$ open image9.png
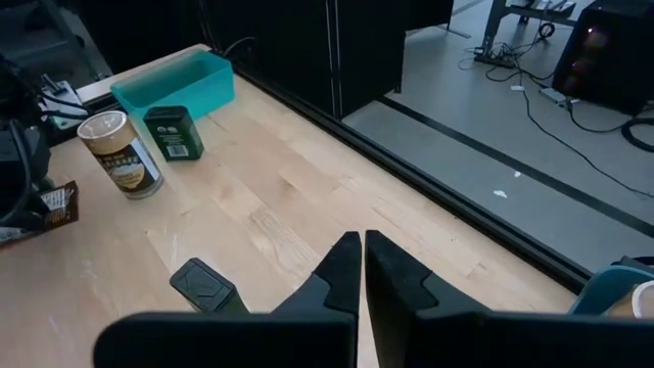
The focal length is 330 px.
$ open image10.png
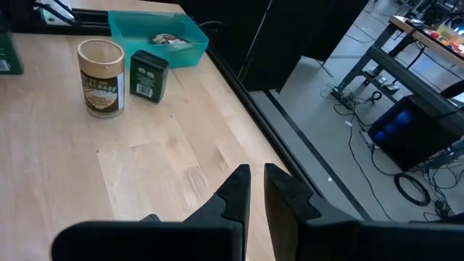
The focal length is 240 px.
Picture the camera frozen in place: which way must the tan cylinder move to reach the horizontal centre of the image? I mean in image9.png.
Right
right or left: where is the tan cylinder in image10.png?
Left
